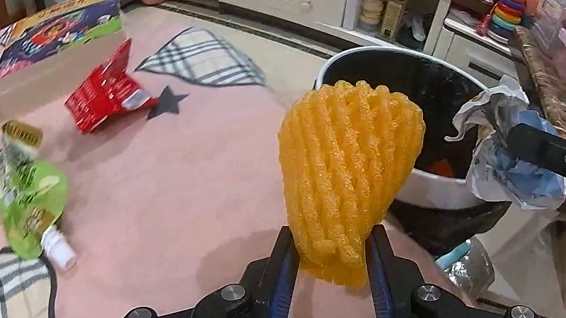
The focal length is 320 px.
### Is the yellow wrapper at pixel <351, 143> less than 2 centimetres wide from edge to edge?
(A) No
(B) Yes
A

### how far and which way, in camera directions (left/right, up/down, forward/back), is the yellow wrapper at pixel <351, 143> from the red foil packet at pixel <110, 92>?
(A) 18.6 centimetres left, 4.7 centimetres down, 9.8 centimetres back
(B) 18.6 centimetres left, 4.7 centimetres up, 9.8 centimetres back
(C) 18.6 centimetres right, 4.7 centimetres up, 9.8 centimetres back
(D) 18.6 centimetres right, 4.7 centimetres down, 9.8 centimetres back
D

